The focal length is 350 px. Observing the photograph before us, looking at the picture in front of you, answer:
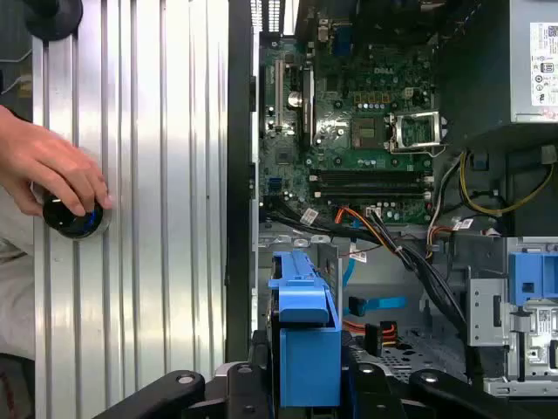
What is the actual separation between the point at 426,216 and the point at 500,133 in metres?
0.135

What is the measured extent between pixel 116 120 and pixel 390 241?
1.286ft

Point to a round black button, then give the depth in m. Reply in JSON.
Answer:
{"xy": [74, 223], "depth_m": 0.422}

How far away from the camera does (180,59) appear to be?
474 millimetres

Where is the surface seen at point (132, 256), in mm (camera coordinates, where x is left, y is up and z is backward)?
(196, -58, -470)

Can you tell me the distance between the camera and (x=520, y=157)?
446mm

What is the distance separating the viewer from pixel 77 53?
1.559ft

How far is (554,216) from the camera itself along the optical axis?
399mm

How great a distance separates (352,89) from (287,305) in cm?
41.0

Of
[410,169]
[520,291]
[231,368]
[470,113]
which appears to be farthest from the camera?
[410,169]

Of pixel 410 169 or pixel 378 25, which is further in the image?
pixel 410 169

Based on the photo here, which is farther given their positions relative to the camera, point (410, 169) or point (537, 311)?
point (410, 169)

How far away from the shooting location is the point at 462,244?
38.6 centimetres

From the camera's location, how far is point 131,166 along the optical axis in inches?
18.54

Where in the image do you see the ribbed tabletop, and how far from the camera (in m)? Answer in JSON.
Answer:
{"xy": [158, 219], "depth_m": 0.471}

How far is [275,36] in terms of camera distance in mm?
460

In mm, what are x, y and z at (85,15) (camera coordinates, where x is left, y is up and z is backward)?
(264, 273, -473)

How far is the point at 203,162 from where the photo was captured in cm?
47.3

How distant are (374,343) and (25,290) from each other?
655 mm
